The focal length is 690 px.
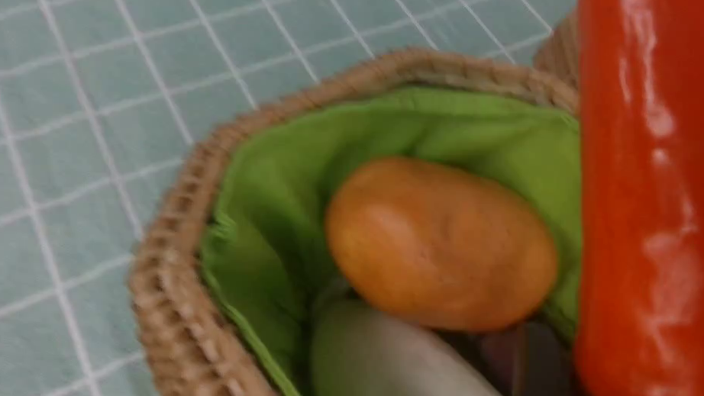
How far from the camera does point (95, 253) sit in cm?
36.6

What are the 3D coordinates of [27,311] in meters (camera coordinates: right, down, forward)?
(-0.153, 0.054, 0.344)

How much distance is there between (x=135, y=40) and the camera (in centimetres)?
47.1

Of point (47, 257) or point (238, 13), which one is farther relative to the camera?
point (238, 13)

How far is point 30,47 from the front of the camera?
1.509 feet

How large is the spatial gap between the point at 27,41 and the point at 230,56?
125 millimetres

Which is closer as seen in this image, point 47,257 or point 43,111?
point 47,257

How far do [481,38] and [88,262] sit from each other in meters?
0.298

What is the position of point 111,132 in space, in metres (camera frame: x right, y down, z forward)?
(-0.140, -0.038, 0.420)

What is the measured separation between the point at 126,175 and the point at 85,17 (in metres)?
0.146

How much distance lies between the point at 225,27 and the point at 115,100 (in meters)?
0.094

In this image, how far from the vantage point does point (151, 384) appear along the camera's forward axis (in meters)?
0.323

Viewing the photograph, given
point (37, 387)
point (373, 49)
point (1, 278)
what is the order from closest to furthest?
point (37, 387), point (1, 278), point (373, 49)

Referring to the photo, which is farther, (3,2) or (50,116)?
(3,2)

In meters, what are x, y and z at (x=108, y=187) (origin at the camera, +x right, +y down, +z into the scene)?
(-0.133, -0.006, 0.394)

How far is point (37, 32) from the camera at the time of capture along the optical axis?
1.538 ft

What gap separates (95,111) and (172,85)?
4.8 cm

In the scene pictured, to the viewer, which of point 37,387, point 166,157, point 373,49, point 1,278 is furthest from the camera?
point 373,49

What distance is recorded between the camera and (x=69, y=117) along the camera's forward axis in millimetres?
425

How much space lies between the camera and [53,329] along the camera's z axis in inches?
13.32

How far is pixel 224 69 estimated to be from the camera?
46.0cm

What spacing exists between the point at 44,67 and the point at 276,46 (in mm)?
143

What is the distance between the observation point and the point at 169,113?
43.2cm
